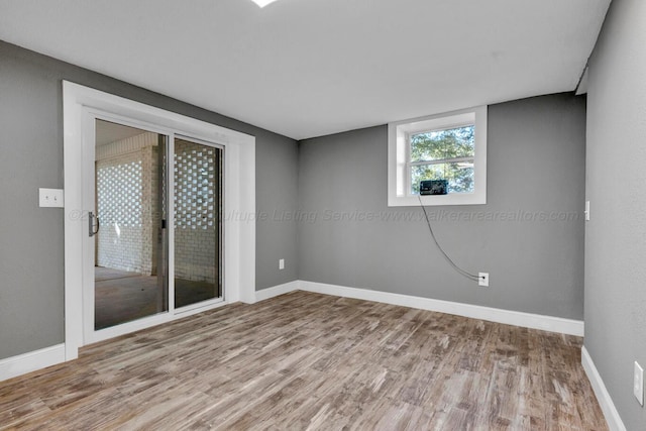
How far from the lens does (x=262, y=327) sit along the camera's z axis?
3.04 metres

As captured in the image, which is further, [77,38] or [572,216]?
[572,216]

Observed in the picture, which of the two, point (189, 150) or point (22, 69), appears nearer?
point (22, 69)

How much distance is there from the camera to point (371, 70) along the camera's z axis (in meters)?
2.46

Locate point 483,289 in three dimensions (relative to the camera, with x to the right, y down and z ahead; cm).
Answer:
(170, 78, 325)

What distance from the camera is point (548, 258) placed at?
293 centimetres

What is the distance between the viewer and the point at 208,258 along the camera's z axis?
378 centimetres

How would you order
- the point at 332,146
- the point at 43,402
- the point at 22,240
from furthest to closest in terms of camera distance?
the point at 332,146 → the point at 22,240 → the point at 43,402

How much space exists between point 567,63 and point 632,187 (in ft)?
5.01

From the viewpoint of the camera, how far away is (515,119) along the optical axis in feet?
10.1

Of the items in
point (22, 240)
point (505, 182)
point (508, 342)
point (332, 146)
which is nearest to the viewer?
point (22, 240)

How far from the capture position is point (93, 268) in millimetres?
2625

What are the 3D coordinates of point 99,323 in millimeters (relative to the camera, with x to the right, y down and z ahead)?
(-1995, 964, 2746)

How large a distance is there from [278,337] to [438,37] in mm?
2660

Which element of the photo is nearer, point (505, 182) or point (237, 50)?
point (237, 50)

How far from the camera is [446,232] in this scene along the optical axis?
349 centimetres

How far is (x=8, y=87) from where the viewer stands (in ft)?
6.79

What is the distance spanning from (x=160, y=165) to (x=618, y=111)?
3560 millimetres

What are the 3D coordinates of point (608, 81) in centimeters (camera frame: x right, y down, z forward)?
(158, -74, 171)

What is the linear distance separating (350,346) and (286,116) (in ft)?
8.44

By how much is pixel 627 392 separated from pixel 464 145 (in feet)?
8.89

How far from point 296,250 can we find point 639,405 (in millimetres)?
3825

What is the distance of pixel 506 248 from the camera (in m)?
3.14
